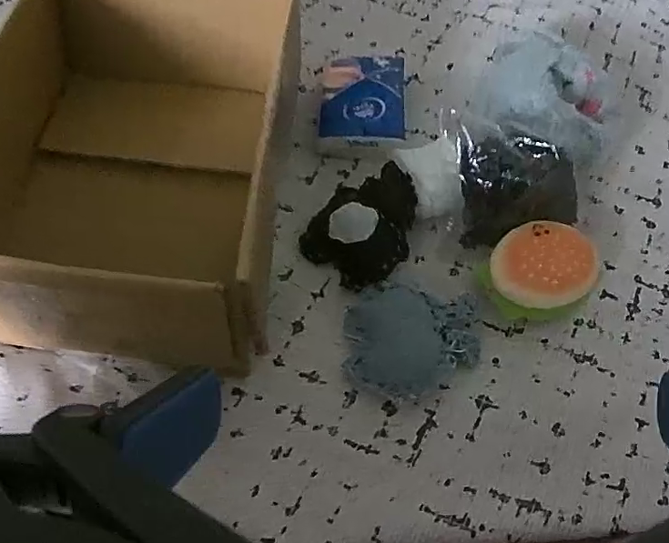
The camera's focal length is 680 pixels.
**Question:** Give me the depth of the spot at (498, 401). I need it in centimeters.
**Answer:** 31.4 centimeters, roughly.

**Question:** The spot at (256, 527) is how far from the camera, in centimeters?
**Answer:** Its depth is about 28.2 centimeters.

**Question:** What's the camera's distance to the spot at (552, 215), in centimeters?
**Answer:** Its depth is about 33.9 centimeters.

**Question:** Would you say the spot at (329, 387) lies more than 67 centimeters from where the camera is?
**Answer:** no

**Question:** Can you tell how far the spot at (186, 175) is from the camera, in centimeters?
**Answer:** The depth is 37.3 centimeters.

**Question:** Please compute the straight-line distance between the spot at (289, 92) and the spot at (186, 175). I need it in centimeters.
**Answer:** Close to 7.7 centimeters.

